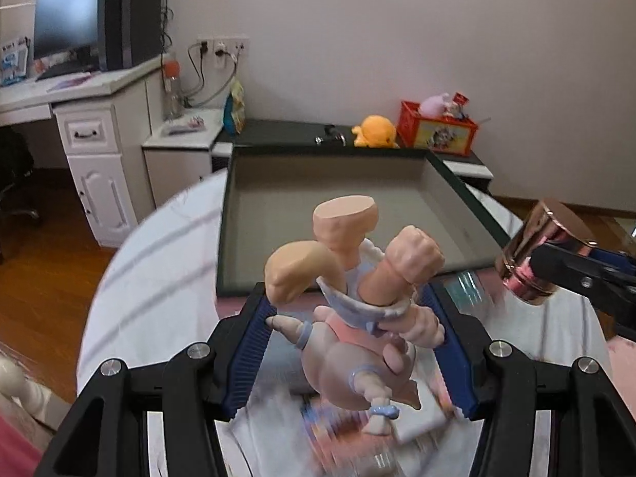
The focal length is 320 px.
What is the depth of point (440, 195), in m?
0.420
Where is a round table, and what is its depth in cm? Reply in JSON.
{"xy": [148, 280], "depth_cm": 25.3}
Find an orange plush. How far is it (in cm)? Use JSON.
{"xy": [377, 131], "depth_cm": 121.9}
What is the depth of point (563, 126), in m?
1.580
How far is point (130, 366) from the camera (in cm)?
17.9
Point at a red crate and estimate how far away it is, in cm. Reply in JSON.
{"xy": [438, 126], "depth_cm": 130.7}
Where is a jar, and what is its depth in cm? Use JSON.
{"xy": [531, 235], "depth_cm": 15.8}
